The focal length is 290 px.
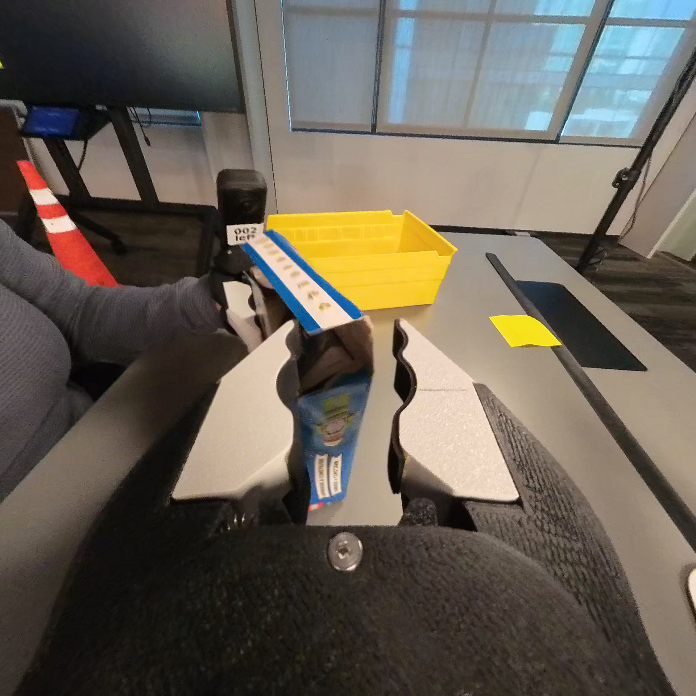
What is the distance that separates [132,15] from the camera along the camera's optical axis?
108.0 centimetres

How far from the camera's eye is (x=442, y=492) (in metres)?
0.06

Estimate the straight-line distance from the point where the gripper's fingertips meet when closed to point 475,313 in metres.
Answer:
0.41

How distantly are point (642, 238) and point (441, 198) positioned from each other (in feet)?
5.95

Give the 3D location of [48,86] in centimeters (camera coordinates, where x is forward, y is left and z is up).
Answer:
(123.6, 126.7, 110.6)

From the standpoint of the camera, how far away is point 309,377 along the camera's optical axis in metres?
0.15

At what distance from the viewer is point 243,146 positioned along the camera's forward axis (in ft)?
7.83

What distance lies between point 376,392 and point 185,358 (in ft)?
0.84

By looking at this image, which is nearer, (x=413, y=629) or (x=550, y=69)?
(x=413, y=629)

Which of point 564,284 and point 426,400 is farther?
point 564,284

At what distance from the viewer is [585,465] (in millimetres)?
292

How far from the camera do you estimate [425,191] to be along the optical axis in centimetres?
270.9

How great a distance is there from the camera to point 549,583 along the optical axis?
0.05 m

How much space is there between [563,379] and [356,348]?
0.37 meters

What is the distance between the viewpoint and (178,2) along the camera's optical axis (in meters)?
1.05

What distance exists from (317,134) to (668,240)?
3287 mm

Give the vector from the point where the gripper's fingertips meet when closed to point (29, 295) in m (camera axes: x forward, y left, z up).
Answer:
(0.184, 0.368, 0.047)

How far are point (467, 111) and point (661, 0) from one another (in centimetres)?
129.0

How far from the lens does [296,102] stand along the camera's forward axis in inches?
94.42

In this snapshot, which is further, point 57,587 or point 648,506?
point 648,506

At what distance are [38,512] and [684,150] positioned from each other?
13.025 feet

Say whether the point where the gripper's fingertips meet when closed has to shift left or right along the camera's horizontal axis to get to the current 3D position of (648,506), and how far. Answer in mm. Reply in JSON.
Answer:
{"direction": "right", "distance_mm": 271}

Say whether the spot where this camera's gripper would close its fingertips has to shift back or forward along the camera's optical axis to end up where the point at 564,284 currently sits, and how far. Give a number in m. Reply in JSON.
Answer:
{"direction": "forward", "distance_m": 0.435}

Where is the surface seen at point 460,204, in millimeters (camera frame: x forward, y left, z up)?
(2757, -1066, 1354)

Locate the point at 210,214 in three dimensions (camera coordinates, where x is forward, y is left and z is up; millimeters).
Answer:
(1593, 752, 727)

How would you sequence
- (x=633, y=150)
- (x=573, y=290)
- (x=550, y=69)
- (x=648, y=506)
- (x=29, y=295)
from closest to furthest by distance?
1. (x=648, y=506)
2. (x=29, y=295)
3. (x=573, y=290)
4. (x=550, y=69)
5. (x=633, y=150)

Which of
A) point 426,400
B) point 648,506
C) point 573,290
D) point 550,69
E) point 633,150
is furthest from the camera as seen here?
point 633,150
